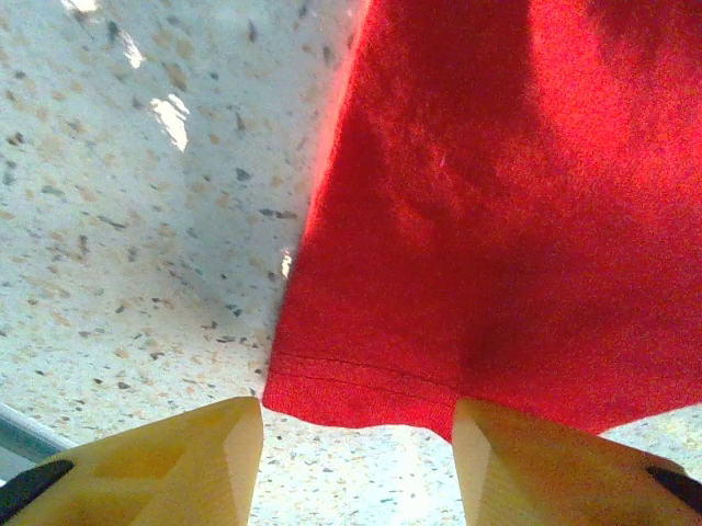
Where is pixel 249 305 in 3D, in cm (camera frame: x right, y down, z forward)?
(-2.3, 1.0, 9.7)

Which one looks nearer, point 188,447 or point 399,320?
point 188,447

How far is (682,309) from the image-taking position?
98 millimetres

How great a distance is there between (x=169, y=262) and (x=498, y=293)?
71 millimetres

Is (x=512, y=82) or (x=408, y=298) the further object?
(x=408, y=298)

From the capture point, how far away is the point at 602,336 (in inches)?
4.05

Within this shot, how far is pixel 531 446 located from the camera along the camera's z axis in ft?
0.226

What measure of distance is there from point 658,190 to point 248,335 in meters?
0.092

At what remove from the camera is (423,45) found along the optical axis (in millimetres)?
64

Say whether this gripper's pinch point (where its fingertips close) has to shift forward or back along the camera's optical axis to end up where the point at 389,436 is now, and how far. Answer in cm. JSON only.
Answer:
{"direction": "forward", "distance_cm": 3.9}

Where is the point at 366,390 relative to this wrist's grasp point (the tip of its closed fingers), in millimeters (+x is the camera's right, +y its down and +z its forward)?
(3, 0, 22)

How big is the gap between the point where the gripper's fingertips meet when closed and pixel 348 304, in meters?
0.025

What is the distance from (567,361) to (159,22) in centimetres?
11.3

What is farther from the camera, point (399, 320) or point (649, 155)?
point (399, 320)

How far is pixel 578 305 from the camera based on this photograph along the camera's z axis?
9.7 cm

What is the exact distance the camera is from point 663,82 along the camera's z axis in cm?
6.8

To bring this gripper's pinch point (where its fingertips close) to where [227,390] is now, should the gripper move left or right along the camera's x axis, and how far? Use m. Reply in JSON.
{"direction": "left", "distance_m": 0.035}

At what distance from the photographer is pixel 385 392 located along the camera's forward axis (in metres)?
0.116

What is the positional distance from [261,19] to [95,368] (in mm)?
96

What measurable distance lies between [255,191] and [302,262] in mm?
18

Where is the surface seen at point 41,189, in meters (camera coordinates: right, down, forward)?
(-0.058, -0.014, 0.078)

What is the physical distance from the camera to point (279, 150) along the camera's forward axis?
0.075 meters

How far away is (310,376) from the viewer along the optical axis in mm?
111

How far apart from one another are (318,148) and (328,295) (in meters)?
0.034

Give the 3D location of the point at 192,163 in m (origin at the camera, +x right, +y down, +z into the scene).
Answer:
(-0.028, -0.018, 0.076)
